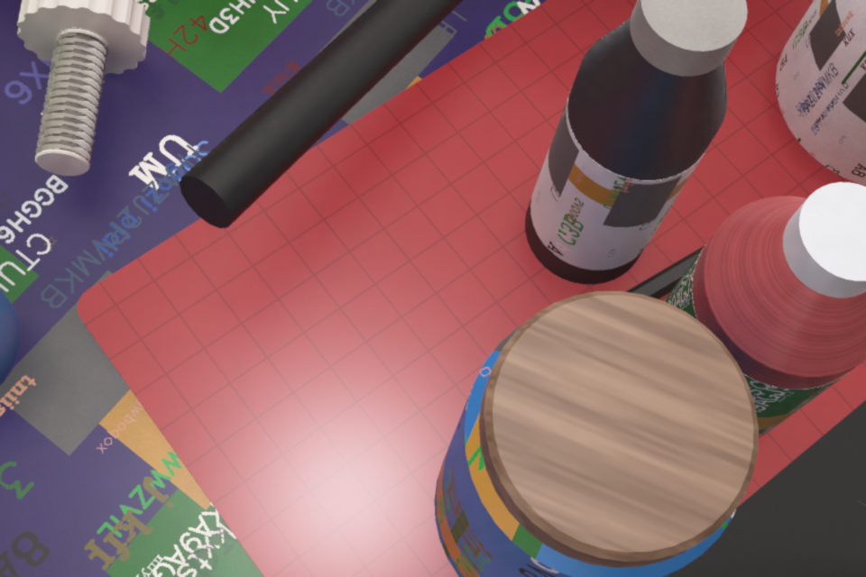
What's the camera's distance to the bottle at (631, 135) in inches? Just the number.
14.3
is the camera less than 40in away from the bolt at (78, 68)
True or false?
True.
Estimate how far from the lens the point at (864, 89) is. I need it in inches. Just the number.
17.4
Work out whether the point at (474, 161) or the jar at (597, 445) is the more distant one.
point at (474, 161)
which of the point at (187, 215) and the point at (606, 518) does the camera see from farther away
point at (187, 215)
What depth would a depth sensor at the camera report for the point at (750, 427) in inches? Just the number.
12.6
Measure the straight-line distance from the jar at (597, 445) to the point at (0, 491). I need it in inches. Just the number.
8.8
How far does the point at (6, 316) lie from the point of view of this shot in inches? Just the number.
16.1
